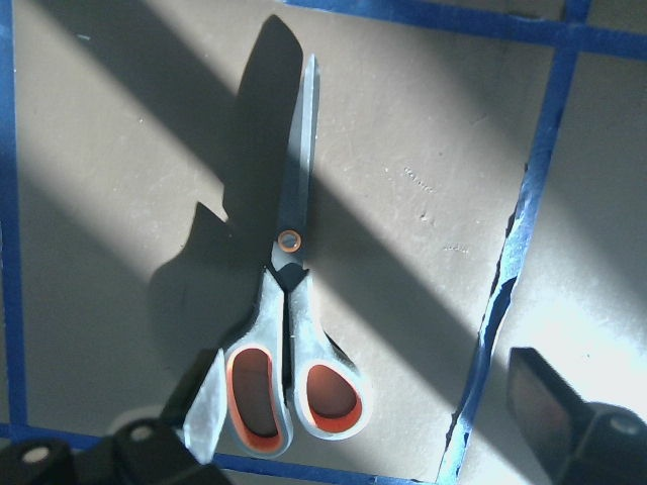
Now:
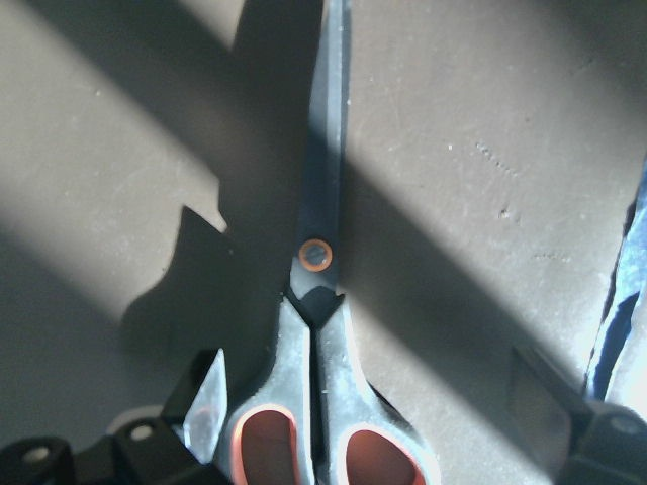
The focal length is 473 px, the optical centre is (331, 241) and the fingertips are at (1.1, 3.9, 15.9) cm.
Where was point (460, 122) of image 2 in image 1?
[394, 153]
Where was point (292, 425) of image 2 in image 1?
[269, 359]
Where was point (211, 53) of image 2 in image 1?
[222, 97]
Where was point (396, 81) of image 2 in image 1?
[350, 123]
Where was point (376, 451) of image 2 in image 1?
[328, 380]
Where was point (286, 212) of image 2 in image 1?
[270, 210]
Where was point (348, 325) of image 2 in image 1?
[310, 291]
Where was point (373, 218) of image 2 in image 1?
[331, 217]
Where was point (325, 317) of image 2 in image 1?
[295, 284]
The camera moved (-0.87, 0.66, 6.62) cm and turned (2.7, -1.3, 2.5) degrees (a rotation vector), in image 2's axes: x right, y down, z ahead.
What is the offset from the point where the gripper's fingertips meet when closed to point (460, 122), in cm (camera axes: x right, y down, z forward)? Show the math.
Match in image 1: (394, 153)
Lens distortion: small
With the camera's turn undone = (394, 153) rotated by (-2.7, 1.3, -2.5) degrees = (401, 173)
Shift in x = 401 − 460 = -59 px
Pixels from centre = 401 − 331 = 70 px
Depth = (focal length × move right − pixels from centre × move ahead) / shift = (473 × (-0.87) − 70 × 6.62) / (-59) = (-411.51 − 463.4) / (-59) = -874.91 / (-59) = 14.8 cm
Right of the camera = (x − centre x) × depth / focal length = (460 − 331) × 14.8 / 473 = 4.0 cm
Down from the camera = (y − centre y) × depth / focal length = (122 − 241) × 14.8 / 473 = -3.7 cm
From the fingertips = (right, down, depth) − fingertips = (4.0, -3.7, 14.8) − (1.1, 3.9, 15.9) = (2.9, -7.6, -1.1) cm
Between the fingers? no
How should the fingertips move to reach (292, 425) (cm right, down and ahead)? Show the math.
Match in image 1: (269, 359)
Lens distortion: small
With the camera's turn undone = (269, 359) rotated by (-2.7, 1.3, -2.5) degrees = (285, 385)
Shift in y = 385 − 425 = -40 px
Pixels from centre = 385 − 241 = 144 px
Depth = (focal length × move down − pixels from centre × move ahead) / shift = (473 × 0.66 − 144 × 6.62) / (-40) = (312.18 − 953.28) / (-40) = -641.1 / (-40) = 16.0 cm
Right of the camera = (x − centre x) × depth / focal length = (292 − 331) × 16.0 / 473 = -1.3 cm
Down from the camera = (y − centre y) × depth / focal length = (425 − 241) × 16.0 / 473 = 6.2 cm
From the fingertips = (right, down, depth) − fingertips = (-1.3, 6.2, 16.0) − (1.1, 3.9, 15.9) = (-2.4, 2.3, 0.1) cm
Between the fingers? no
